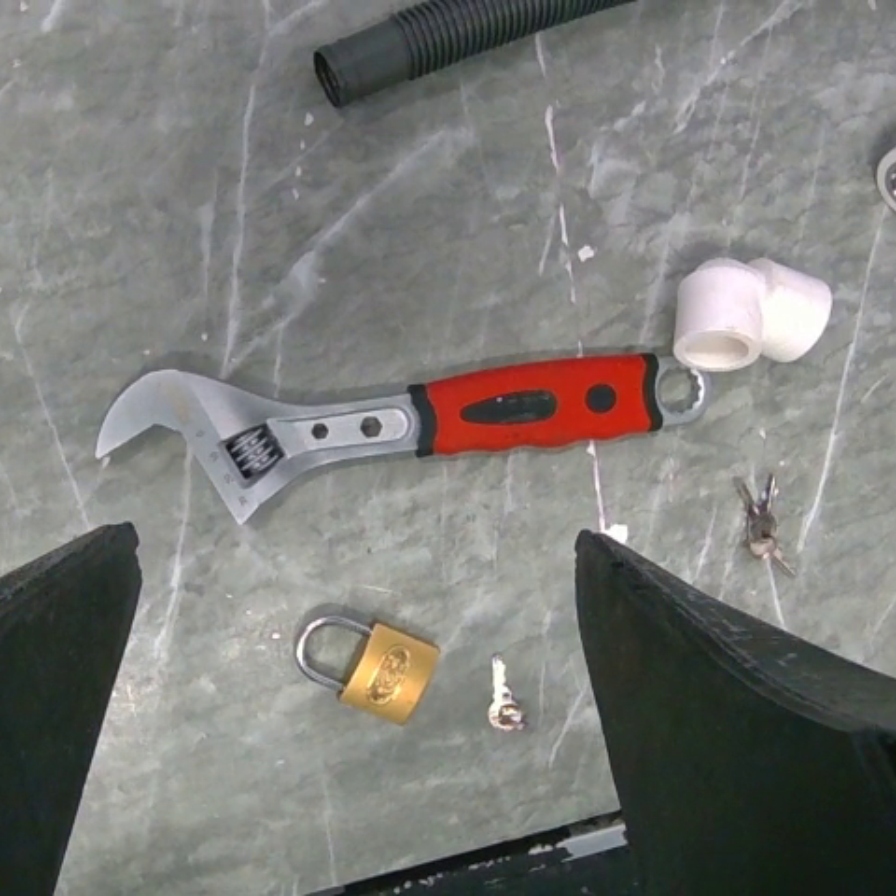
Q: If you scatter-plot the objects' pixel coordinates on matplotlib's default y-up axes without inverting them, which of the key at pixel (503, 695) or the red-handled adjustable wrench at pixel (415, 420) is plotted lower? Format: JSON
A: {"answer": "the red-handled adjustable wrench"}
Q: Scanning this photo from top to bottom, which of the key at pixel (503, 695) or the red-handled adjustable wrench at pixel (415, 420) do you reach last? Format: JSON
A: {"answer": "the key"}
